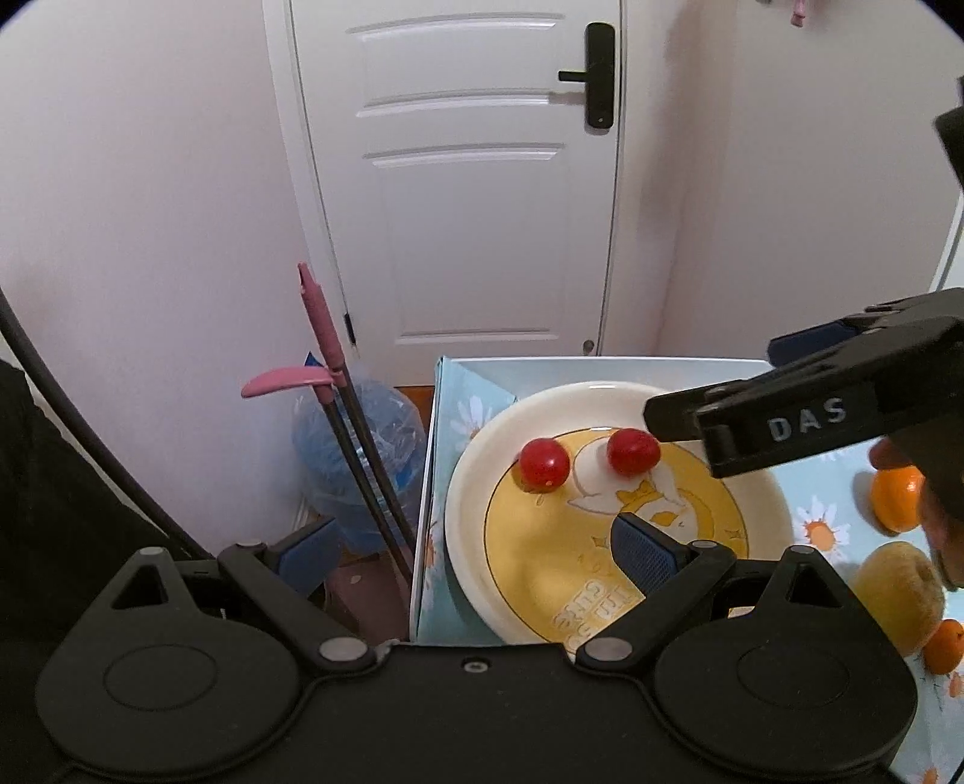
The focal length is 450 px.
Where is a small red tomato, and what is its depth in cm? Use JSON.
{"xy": [634, 453], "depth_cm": 26.5}
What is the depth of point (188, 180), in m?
0.576
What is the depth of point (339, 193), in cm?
101.9
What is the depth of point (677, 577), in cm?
8.0
